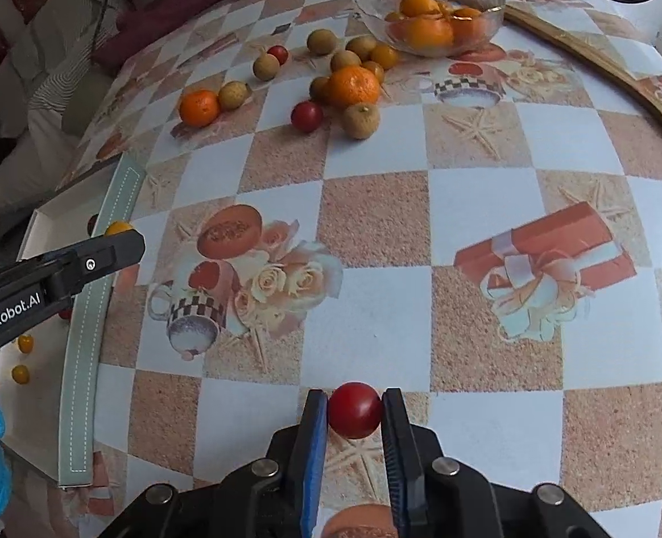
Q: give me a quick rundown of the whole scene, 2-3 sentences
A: A gripper is holding a small round fruit over a table covered with a checked cloth printed with roses, mugs, starfish and gift boxes. More small fruits are scattered near the far side, next to a clear bowl with oranges in it. On the left, another dark robot arm or gripper part reaches in over an open box with a few small round items inside.
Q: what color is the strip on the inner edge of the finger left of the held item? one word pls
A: Blue
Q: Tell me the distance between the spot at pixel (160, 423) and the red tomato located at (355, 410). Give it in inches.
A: ~6.0 inches
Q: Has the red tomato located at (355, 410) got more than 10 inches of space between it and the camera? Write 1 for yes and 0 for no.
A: 0
